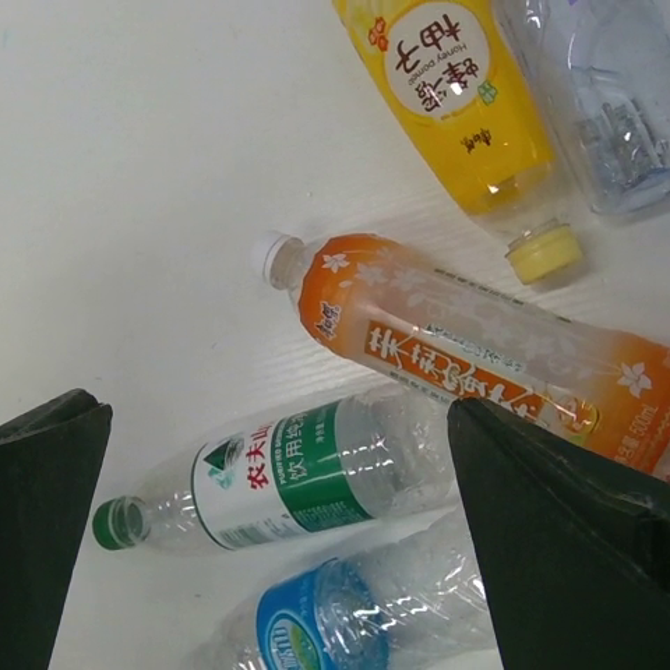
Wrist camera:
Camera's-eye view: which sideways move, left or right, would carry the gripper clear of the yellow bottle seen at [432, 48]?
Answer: left
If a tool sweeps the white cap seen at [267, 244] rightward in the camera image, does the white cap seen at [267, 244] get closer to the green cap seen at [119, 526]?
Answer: no
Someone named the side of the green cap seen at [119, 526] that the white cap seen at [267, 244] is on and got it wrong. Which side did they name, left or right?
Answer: left
